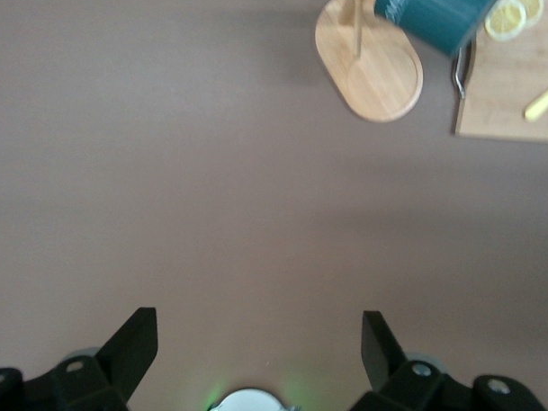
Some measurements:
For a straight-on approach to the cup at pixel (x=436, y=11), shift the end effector 157 mm right and 225 mm up.
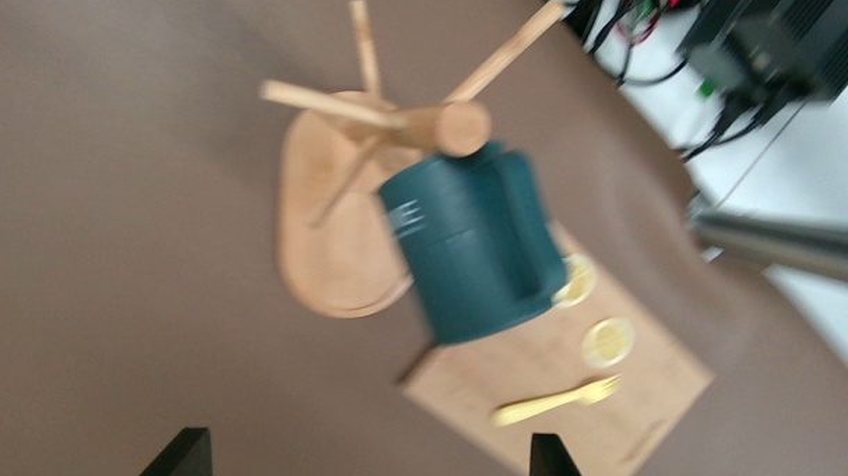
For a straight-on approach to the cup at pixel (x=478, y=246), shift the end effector 47 mm right and 59 mm up.
